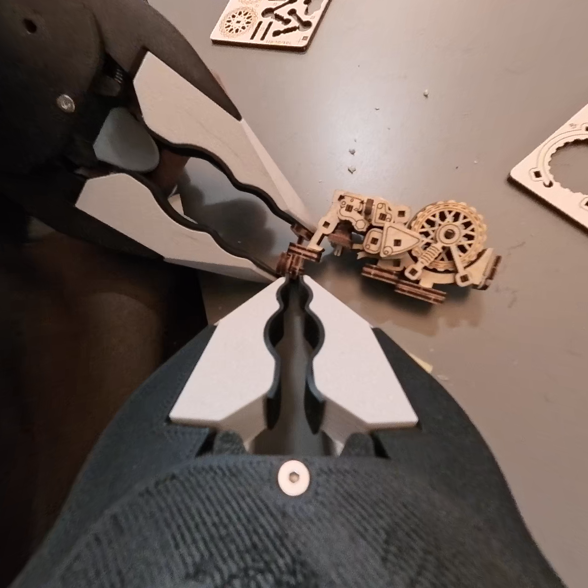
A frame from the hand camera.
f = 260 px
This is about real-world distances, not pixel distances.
I'm wondering how far the point at (493, 218) is from the point at (247, 328).
Answer:
Approximately 14.7 cm.
camera to the point at (493, 218) distance pls
Answer:
Approximately 14.3 cm.
Given 8 cm, is the point at (452, 32) nearer the camera than that?
Answer:
No.
Which is closer to the camera if you compare the point at (531, 56) and the point at (80, 582)?
Answer:
The point at (80, 582).
Looking at this photo, what's the depth of the point at (247, 328)?
Answer:
Approximately 9.3 cm.
Work out whether the point at (198, 0) or the point at (472, 341) is the more distant one.
Answer:
The point at (198, 0).
How distant is the point at (198, 0) from the point at (80, 582)?
Answer:
Approximately 38.1 cm.
